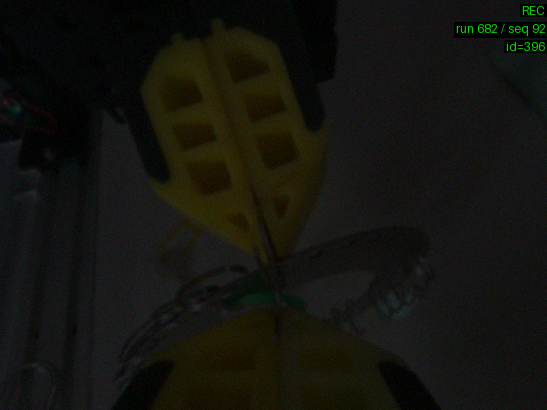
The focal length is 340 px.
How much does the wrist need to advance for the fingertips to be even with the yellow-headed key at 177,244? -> 7.1 in
